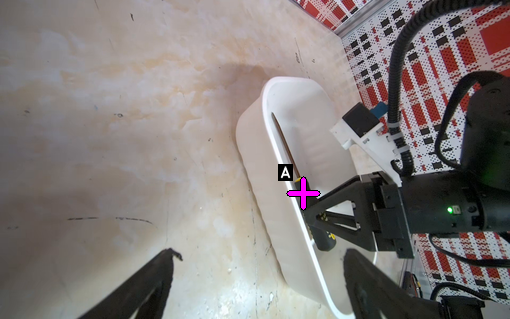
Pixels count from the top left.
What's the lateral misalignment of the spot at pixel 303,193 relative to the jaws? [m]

Right 0.064 metres.

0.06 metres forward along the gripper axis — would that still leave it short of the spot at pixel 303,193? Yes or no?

Yes.

